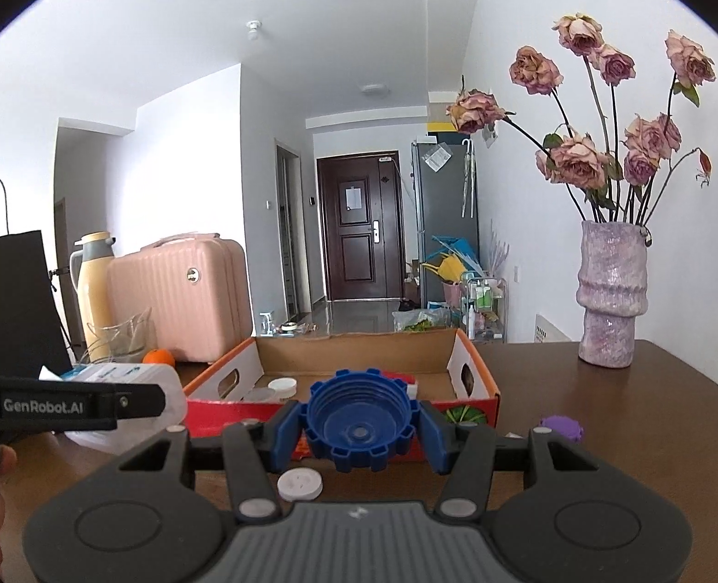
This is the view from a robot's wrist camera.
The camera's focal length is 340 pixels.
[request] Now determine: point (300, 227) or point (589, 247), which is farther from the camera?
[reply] Point (300, 227).
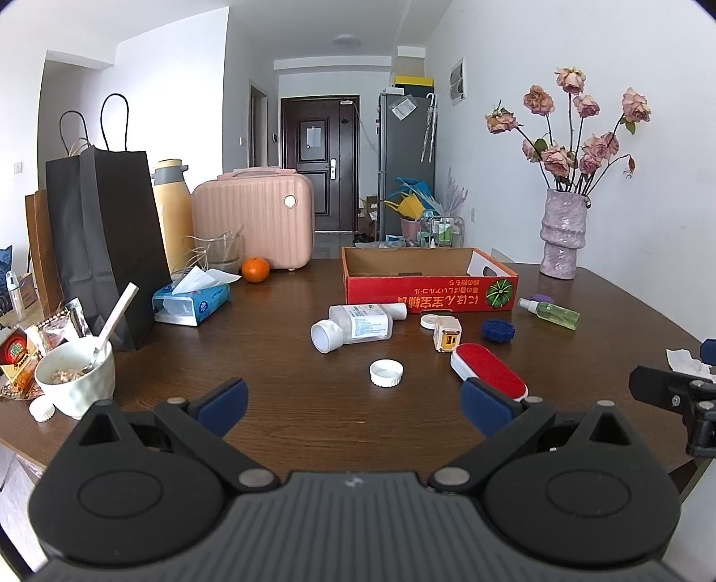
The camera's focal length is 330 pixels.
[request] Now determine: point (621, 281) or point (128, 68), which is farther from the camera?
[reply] Point (128, 68).
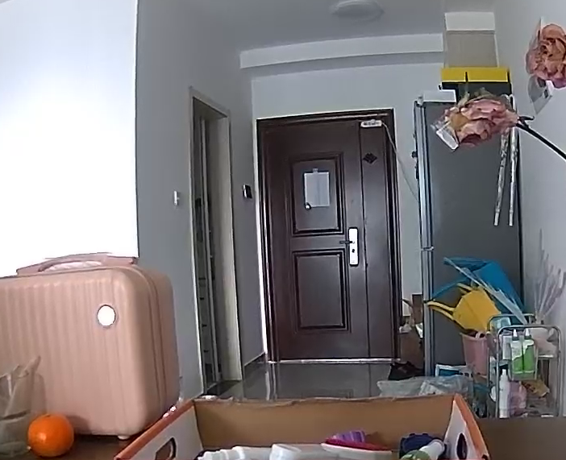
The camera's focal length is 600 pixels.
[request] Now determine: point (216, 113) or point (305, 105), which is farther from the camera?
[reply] Point (305, 105).
